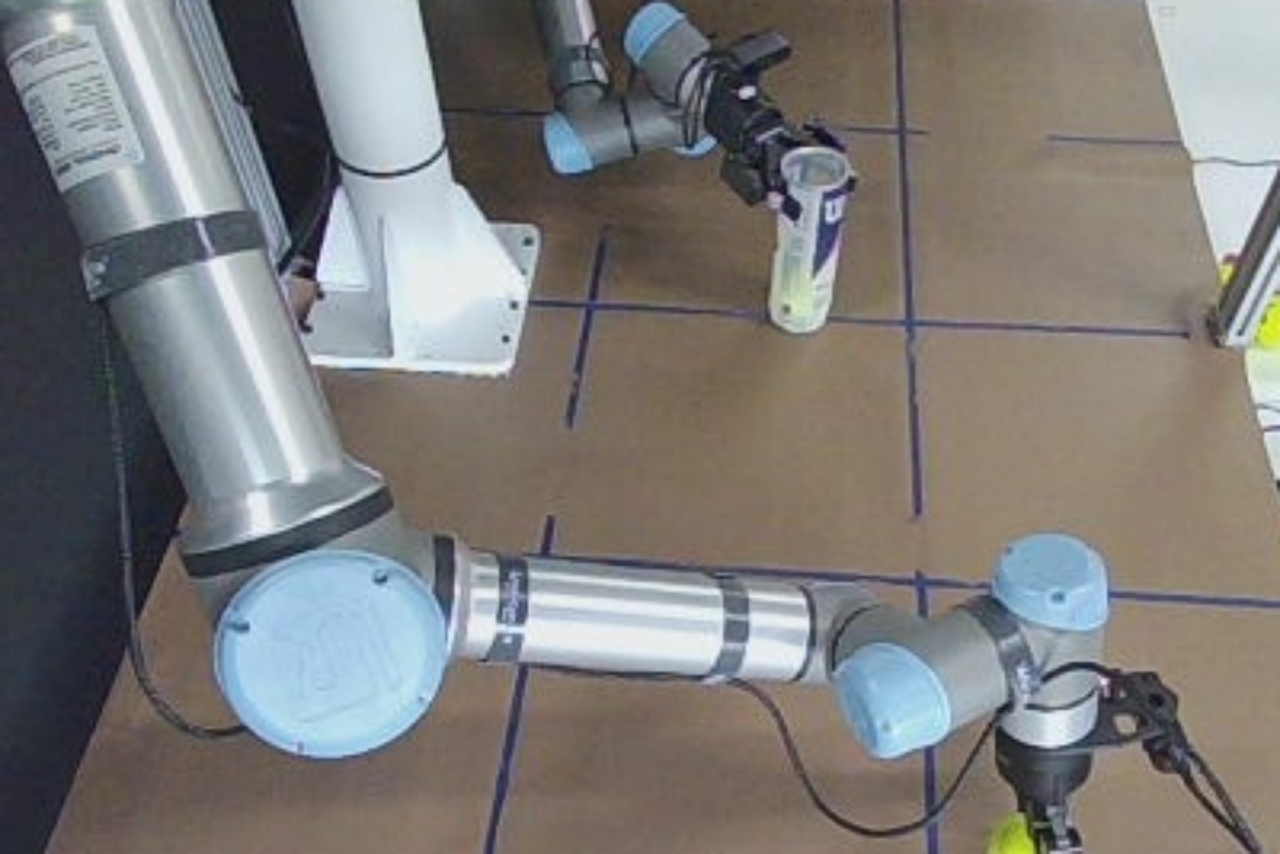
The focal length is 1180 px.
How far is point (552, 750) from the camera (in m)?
1.127
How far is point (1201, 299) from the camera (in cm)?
149.0
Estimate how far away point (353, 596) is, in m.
0.605
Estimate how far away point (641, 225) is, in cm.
157.8
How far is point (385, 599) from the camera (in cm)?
61.2
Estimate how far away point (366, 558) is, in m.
0.608
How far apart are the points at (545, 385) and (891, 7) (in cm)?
98.5
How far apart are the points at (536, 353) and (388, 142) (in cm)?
29.8
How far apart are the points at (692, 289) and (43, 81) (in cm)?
101.2
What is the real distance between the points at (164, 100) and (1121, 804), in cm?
93.6
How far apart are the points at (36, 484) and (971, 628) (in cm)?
91.7
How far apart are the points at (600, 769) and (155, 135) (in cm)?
69.0
